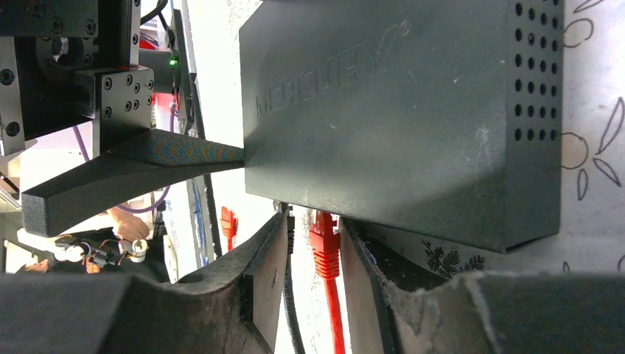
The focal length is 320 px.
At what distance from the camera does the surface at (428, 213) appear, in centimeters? 7.9
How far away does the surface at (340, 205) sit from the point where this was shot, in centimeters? 11.2
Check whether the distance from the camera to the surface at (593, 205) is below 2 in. nope
